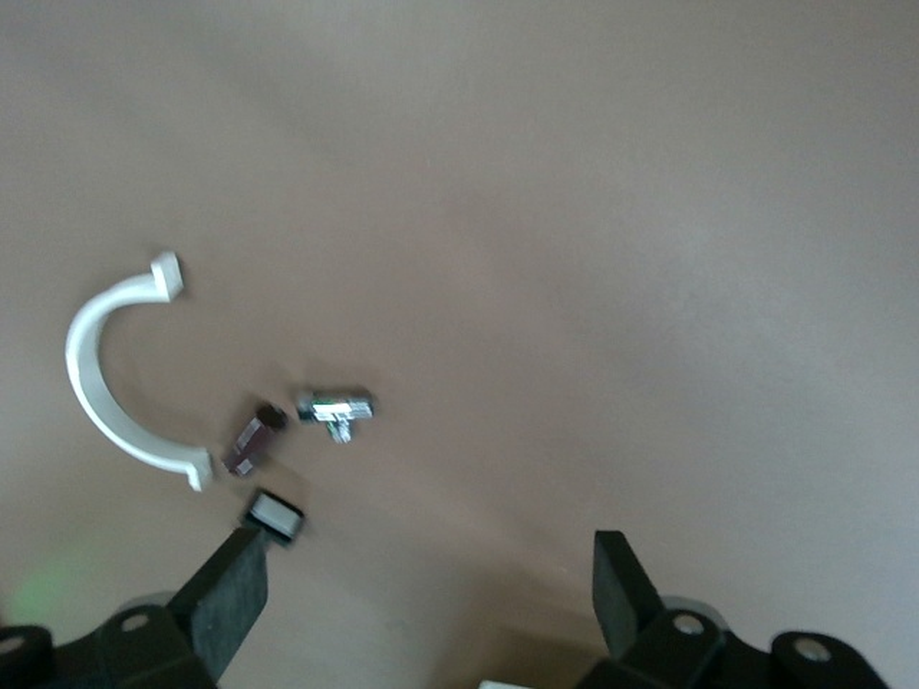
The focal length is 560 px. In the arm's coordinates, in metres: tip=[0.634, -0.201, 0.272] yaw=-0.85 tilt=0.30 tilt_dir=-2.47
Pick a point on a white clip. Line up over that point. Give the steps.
White clip: pixel (85, 365)
Spot straight below the gripper: (454, 292)
Offset right in the image: about -0.296 m
Offset up in the image: about -0.052 m
Image right, in the arm's axes = (cos(yaw), sin(yaw)) = (cos(-0.85), sin(-0.85)) = (0.660, -0.751)
Image up, in the arm's axes = (-sin(yaw), cos(yaw)) = (0.751, 0.660)
Move = offset right * image right + offset up * image up = -0.296 * (0.660, -0.751) + (-0.052) * (0.751, 0.660) = (-0.234, 0.188) m
New position = tip + move = (0.634, -0.201) + (-0.234, 0.188) = (0.400, -0.013) m
Length of the move = sqrt((-0.234)^2 + 0.188^2) = 0.300 m
Already lined up (within 0.02 m)? 0.300 >= 0.02, so no
